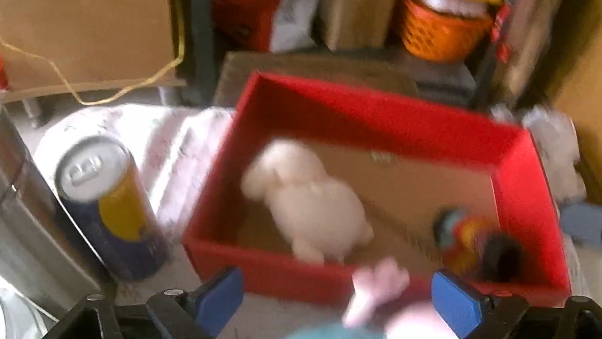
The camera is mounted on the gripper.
Should a rope on the orange basket at (435,37) be pulled rightwards to centre it in the frame? -> no
Pushing the orange basket at (435,37) from its left side in the image, would it travel toward the middle or the edge of the photo? -> the edge
